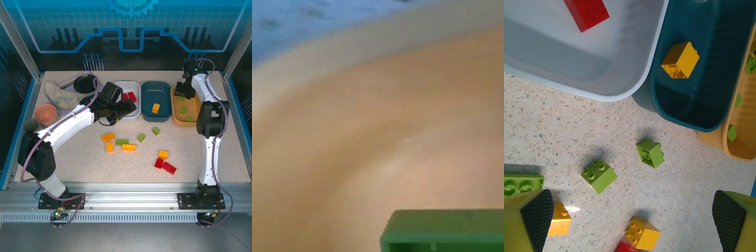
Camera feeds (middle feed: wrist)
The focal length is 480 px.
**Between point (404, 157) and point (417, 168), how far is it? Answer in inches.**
0.2 in

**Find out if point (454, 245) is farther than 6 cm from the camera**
Yes

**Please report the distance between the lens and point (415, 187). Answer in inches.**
5.1 in

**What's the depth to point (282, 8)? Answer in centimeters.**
15.0 cm

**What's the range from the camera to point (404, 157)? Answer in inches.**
5.0 in

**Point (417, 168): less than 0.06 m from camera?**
No

